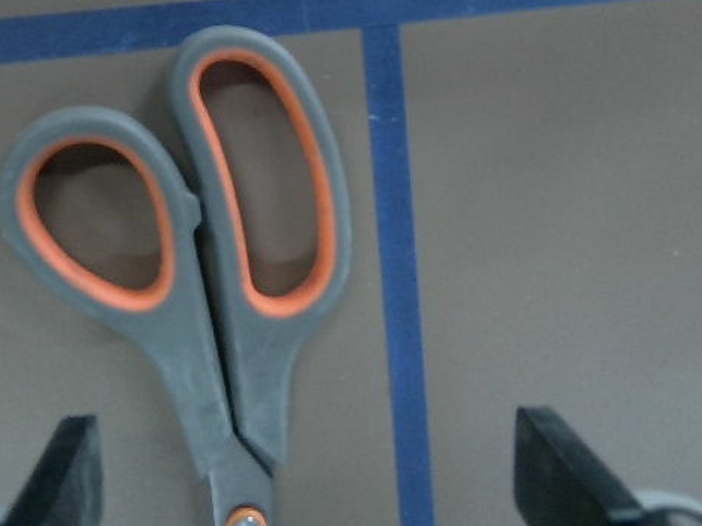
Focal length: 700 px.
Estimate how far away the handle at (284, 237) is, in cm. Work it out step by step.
Actual size ~ 3.6 cm
Edge pixels: (211, 252), (349, 224)
Size in pixels = sqrt((349 - 211)**2 + (252 - 224)**2) = 141 px
Distance from the camera = focal length * actual size / size in pixels = 700 * 3.6 / 141 = 17.9 cm
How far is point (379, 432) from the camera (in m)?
0.187
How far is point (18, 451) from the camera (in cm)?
16.8
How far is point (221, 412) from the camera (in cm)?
16.8
